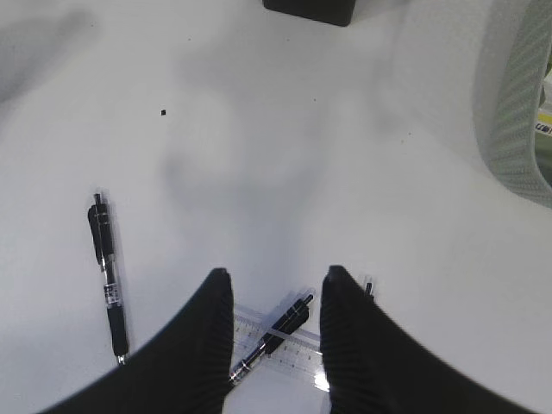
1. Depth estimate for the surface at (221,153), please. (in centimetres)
Looks like 35.4 cm.
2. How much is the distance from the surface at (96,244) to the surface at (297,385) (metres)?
Around 0.200 m.
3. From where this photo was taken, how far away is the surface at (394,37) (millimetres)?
346 mm, roughly.
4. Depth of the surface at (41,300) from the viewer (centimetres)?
Approximately 36.1 cm.
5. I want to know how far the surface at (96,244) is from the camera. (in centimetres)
Roughly 34.9 cm from the viewpoint.
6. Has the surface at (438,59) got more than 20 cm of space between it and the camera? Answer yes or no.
Yes.
